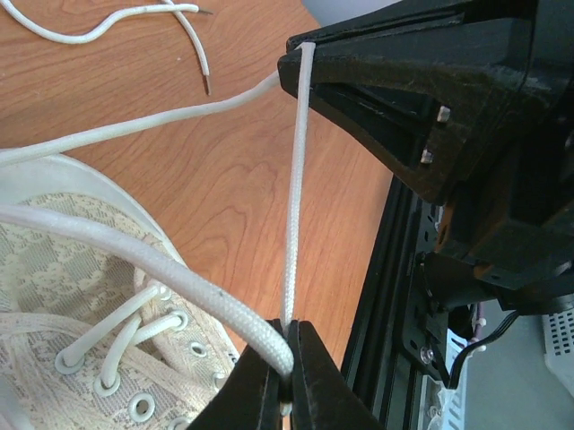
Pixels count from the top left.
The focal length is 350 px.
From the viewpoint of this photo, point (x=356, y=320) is 31 centimeters away.
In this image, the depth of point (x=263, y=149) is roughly 31 centimeters.
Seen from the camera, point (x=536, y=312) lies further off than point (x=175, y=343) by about 15 centimeters.
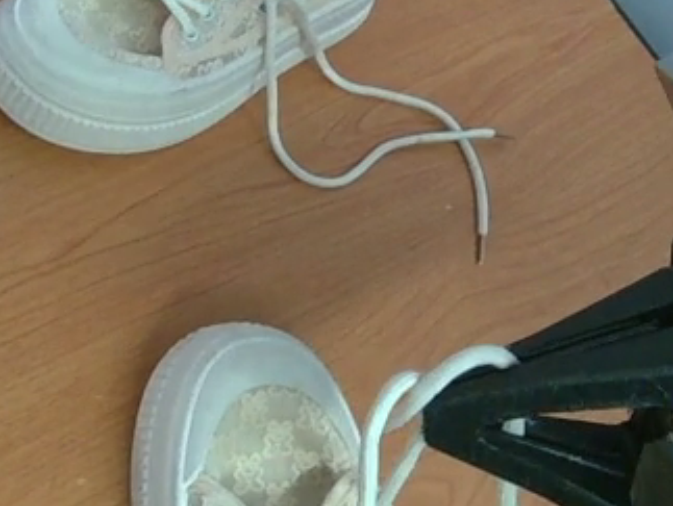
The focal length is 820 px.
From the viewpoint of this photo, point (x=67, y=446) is 33 centimeters away.
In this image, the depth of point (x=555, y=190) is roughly 53 centimeters.
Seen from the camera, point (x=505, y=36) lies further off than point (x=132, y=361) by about 21 centimeters.
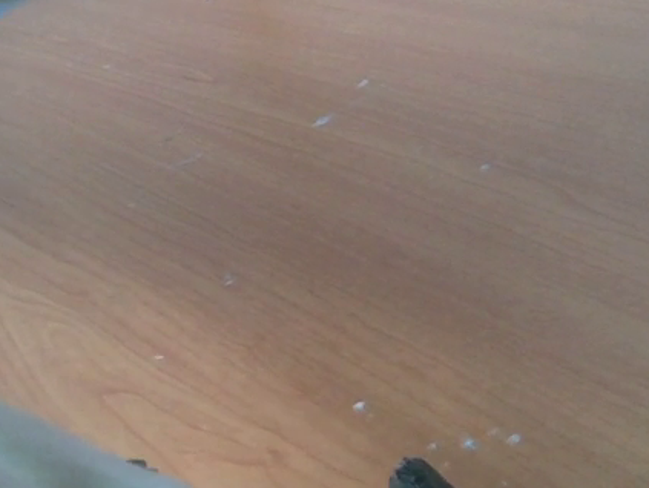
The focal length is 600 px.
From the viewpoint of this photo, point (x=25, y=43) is 52 centimeters away.
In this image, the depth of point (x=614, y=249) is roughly 26 centimeters.
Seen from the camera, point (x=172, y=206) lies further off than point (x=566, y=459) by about 13 centimeters.
